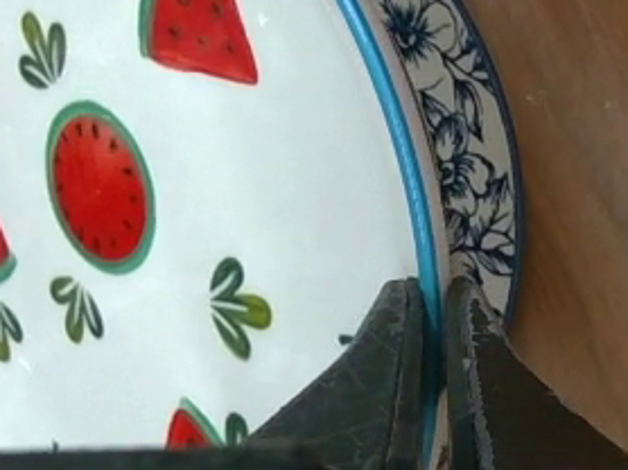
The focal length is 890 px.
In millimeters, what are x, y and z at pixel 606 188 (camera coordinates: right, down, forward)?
(81, -13, 239)

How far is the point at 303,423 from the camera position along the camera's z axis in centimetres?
8.8

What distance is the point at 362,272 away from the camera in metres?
0.171

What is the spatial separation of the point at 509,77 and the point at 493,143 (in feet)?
0.098

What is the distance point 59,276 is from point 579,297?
0.137 metres

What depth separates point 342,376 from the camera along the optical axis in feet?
0.334

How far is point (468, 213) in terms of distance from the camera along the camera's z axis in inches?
9.21

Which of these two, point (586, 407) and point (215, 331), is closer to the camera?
point (215, 331)

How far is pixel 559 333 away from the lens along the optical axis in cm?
24.8

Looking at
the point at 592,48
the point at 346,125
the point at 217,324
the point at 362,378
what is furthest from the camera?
the point at 592,48

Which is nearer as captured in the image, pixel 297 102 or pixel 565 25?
pixel 297 102

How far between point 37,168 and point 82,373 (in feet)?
0.170

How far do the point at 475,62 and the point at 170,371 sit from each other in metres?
0.106

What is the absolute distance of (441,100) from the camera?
234 mm

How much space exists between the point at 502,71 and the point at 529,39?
0.012 m

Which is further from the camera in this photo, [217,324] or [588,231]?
[588,231]

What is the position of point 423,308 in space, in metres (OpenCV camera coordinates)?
(0.016, 0.011, 0.131)

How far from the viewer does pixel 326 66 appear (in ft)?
0.551

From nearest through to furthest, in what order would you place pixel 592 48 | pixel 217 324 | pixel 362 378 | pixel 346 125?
pixel 362 378 → pixel 346 125 → pixel 217 324 → pixel 592 48

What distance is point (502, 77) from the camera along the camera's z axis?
0.800 ft

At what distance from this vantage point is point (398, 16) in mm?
236

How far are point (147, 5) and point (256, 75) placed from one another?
3.2 centimetres

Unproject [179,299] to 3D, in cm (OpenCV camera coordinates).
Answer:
(-3.0, 1.5, 21.2)
